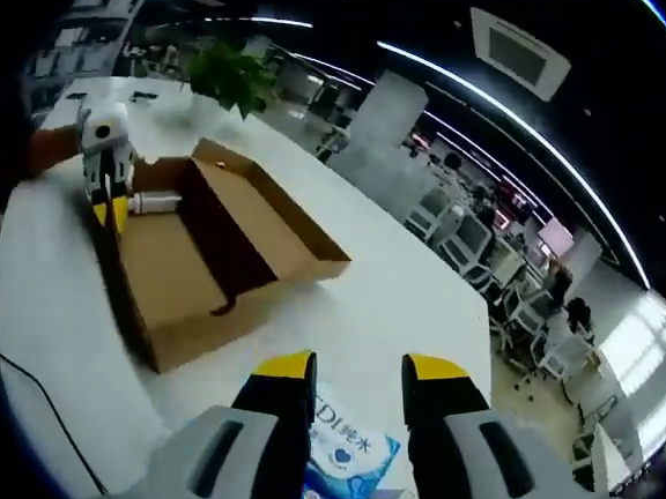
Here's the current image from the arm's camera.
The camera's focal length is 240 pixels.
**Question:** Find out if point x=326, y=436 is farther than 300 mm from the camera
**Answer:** no

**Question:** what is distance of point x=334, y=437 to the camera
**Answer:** 145 mm

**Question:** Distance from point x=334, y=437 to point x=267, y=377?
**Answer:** 115 mm

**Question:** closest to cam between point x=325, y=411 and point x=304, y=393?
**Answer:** point x=304, y=393

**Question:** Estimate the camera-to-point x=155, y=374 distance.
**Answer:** 148 mm

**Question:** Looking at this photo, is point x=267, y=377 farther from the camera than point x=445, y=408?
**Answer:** yes

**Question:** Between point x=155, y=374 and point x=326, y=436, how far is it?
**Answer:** 152 mm

